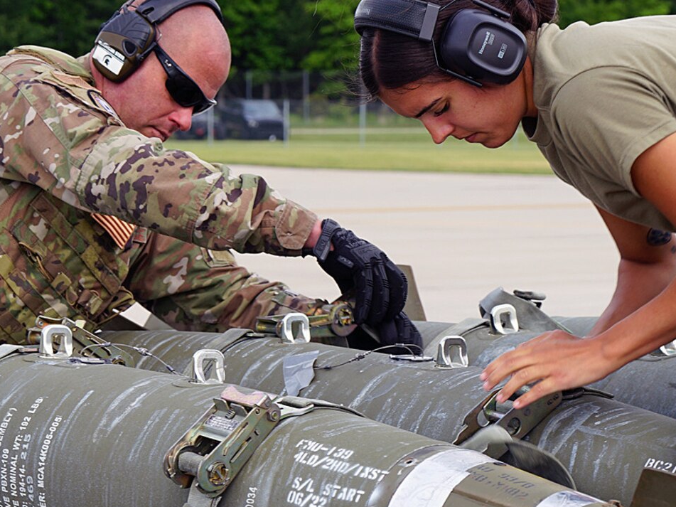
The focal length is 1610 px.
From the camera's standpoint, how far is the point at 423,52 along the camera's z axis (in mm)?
3234

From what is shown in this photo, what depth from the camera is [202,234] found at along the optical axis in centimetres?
400

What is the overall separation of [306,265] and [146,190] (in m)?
12.1

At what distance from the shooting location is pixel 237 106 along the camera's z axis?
169 feet

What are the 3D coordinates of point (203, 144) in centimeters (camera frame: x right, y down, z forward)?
(-397, -322, 4782)

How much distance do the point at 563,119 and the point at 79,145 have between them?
4.82ft

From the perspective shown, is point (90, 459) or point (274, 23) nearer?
point (90, 459)

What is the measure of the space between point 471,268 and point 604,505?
1394 cm

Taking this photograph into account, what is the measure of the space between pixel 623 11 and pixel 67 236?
6651 cm

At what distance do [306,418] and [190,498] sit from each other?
0.27 metres

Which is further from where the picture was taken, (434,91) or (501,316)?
(501,316)

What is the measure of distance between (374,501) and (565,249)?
16254mm

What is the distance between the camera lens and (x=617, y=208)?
338 centimetres

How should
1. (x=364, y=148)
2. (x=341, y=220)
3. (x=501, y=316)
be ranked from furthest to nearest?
(x=364, y=148) → (x=341, y=220) → (x=501, y=316)

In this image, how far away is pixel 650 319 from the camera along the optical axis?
313 cm

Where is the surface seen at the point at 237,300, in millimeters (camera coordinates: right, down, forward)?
(-313, 146, 5019)

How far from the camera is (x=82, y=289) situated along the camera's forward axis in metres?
4.46

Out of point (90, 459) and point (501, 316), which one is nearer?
point (90, 459)

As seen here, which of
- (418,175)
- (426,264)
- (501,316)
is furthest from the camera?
(418,175)

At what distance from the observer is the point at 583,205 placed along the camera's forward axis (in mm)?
26550

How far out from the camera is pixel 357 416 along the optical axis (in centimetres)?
312

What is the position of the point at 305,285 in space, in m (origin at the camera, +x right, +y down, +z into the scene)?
(-0.29, 0.28, 14.27)

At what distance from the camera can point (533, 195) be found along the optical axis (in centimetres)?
2872
